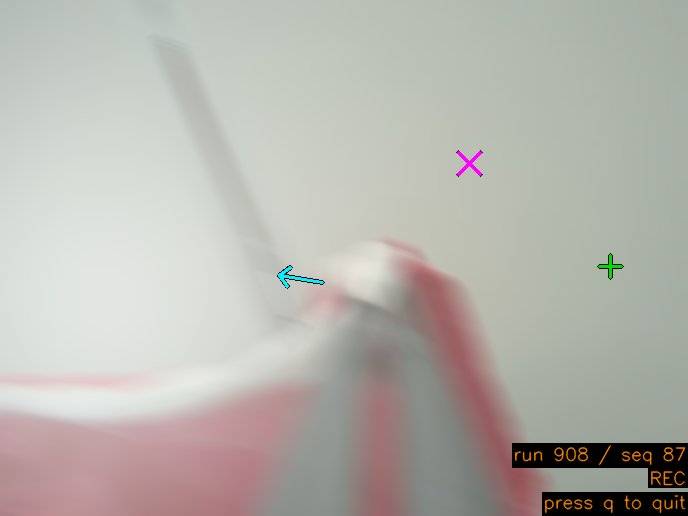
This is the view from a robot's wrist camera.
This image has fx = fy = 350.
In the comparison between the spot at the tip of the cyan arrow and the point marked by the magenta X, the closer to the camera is the point marked by the magenta X.
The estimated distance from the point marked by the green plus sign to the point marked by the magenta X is 23.3cm.
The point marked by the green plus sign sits 44.2cm from the camera.
